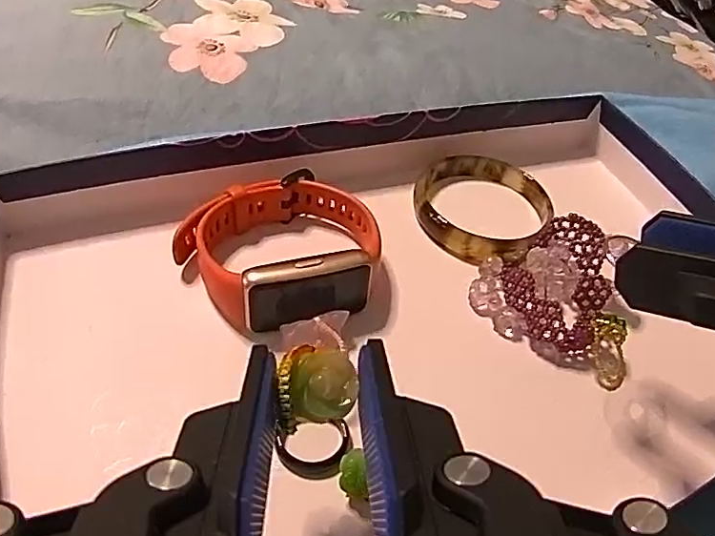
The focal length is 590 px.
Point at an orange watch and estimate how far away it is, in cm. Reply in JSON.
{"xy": [288, 290], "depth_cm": 18.3}
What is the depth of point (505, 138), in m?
0.269
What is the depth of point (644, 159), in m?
0.256
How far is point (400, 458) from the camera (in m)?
0.084
